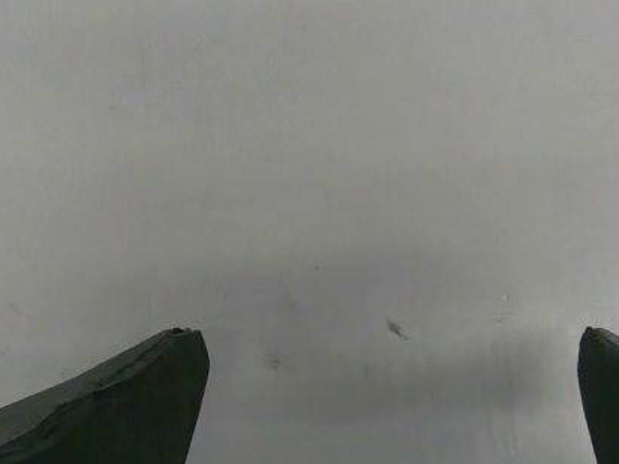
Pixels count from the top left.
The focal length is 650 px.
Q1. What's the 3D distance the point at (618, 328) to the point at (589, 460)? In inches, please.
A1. 1.5 inches

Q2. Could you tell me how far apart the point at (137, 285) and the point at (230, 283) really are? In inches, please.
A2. 1.2 inches

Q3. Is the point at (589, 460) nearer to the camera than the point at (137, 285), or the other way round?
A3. the point at (589, 460)

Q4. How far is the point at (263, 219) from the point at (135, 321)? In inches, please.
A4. 2.0 inches

